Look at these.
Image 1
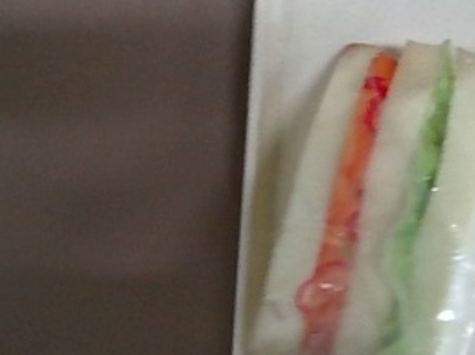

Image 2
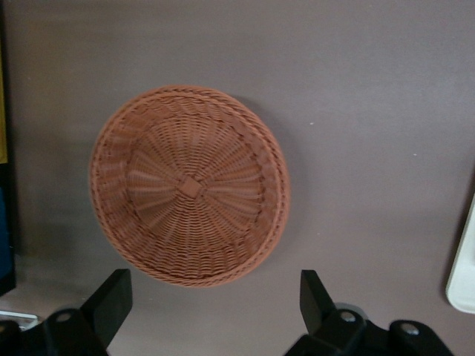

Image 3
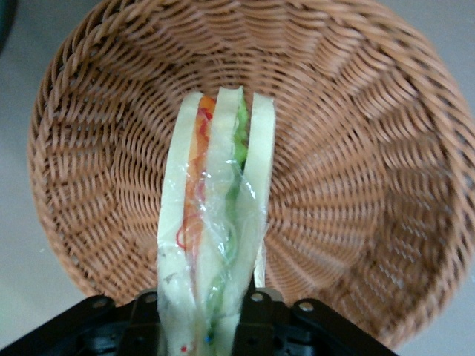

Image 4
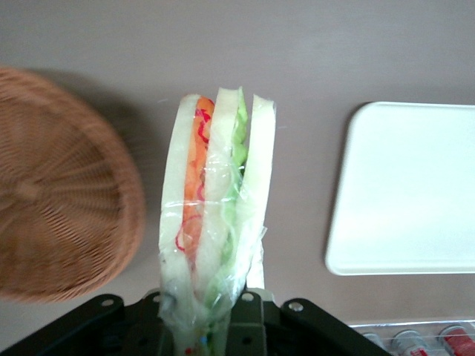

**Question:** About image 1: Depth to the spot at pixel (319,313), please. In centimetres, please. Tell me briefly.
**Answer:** Depth: 15.9 cm.

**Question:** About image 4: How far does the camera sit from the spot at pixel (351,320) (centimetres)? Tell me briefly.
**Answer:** 50.3 cm, roughly.

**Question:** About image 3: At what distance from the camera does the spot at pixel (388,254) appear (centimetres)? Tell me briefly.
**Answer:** 20.7 cm.

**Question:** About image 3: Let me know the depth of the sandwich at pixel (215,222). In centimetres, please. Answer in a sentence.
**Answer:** It's roughly 11.9 cm from the lens.

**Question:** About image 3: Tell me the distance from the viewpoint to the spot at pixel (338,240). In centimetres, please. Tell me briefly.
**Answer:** Roughly 22.2 cm from the viewpoint.

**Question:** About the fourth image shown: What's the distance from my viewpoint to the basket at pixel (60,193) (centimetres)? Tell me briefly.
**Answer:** 36.3 cm or so.

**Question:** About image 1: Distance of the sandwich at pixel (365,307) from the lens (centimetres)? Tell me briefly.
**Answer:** Roughly 15.7 cm.

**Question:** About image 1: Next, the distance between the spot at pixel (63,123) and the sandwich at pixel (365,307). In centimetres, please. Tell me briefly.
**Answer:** Best guess: 12.2 cm.

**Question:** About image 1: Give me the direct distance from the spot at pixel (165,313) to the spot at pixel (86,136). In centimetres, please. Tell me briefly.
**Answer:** Roughly 7.0 cm.

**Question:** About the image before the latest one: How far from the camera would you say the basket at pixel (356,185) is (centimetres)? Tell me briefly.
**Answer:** Depth: 20.3 cm.

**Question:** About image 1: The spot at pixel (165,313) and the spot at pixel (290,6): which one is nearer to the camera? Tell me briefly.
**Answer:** The spot at pixel (290,6), I think.

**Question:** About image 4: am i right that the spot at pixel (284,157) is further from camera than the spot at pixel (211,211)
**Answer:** Yes.

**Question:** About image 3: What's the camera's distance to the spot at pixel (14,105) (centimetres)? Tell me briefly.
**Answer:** 24.7 cm or so.

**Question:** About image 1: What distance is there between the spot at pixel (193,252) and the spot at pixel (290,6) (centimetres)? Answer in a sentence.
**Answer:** I'd say 8.9 cm.

